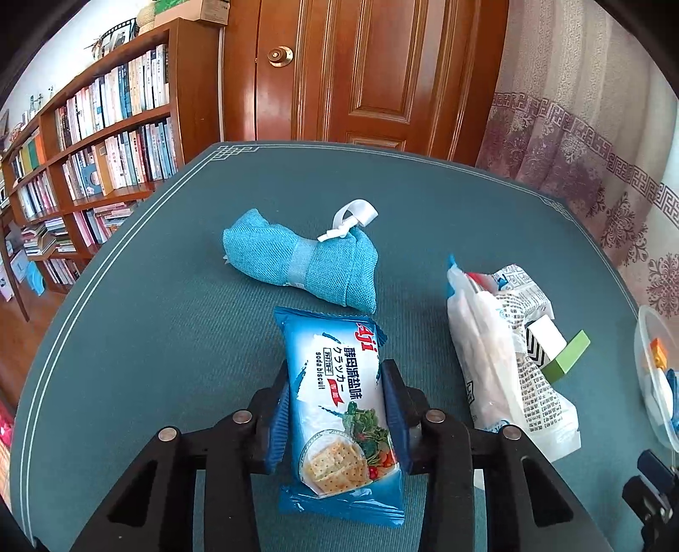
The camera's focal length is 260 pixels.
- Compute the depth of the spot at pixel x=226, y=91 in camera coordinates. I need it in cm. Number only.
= 57.0
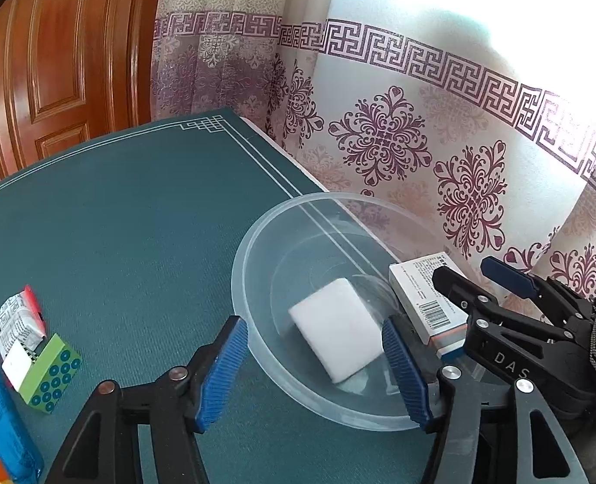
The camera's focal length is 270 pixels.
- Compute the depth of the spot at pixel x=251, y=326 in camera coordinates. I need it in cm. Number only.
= 15.3
